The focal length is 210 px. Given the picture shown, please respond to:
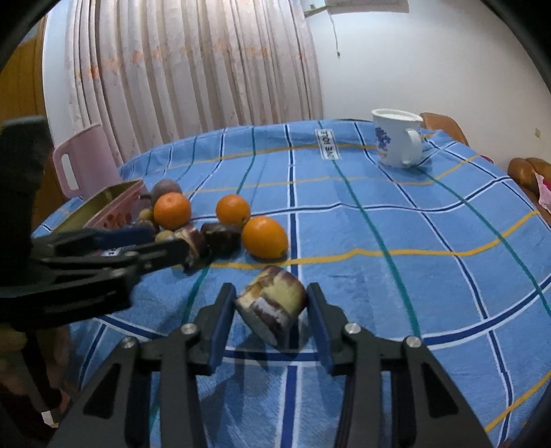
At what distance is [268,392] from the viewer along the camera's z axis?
90 mm

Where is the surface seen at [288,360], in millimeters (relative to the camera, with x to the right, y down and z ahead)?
(11, 71, 105)

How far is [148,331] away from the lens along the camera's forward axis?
0.418 ft

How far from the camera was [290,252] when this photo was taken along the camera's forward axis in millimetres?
177

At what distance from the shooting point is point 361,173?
0.30 meters

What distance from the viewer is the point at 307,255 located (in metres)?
0.17

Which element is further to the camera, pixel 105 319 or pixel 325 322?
pixel 105 319

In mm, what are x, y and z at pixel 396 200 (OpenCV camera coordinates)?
(155, -43, 221)

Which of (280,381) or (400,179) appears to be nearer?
(280,381)

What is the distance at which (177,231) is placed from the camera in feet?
0.58

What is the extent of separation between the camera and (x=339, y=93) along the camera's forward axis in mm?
2010

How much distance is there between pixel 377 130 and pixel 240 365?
1.280ft

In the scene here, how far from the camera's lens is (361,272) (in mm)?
141

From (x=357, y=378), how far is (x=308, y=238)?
0.473 ft

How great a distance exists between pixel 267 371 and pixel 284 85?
225.8 centimetres

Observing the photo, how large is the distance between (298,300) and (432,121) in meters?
1.47

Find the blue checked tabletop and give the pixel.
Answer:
(396, 221)

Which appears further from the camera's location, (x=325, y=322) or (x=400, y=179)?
(x=400, y=179)

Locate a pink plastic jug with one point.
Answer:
[83,162]
